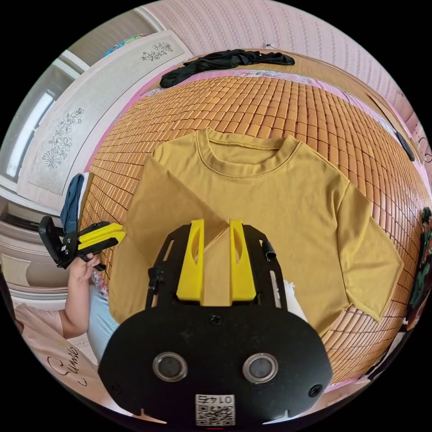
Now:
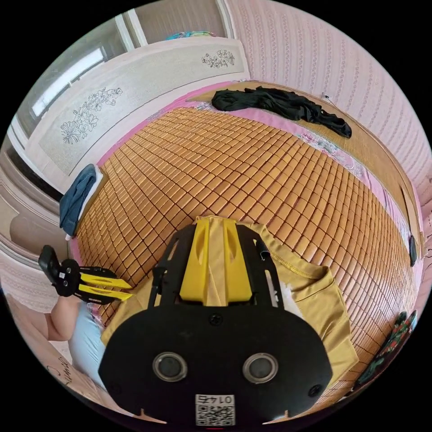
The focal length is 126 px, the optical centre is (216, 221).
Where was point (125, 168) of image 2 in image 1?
[105, 159]
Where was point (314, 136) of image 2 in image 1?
[252, 71]
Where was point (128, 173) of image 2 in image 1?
[108, 161]
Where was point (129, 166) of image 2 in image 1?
[107, 156]
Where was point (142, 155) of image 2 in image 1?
[115, 144]
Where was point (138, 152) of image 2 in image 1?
[112, 144]
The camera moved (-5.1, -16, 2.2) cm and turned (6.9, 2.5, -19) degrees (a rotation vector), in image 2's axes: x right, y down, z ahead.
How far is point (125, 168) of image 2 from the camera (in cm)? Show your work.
In image 1: (105, 159)
Lens distortion: too large to triangulate
Depth ≈ 36.6 cm
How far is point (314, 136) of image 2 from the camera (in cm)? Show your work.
In image 1: (252, 71)
Lens distortion: too large to triangulate
Depth ≈ 30.7 cm
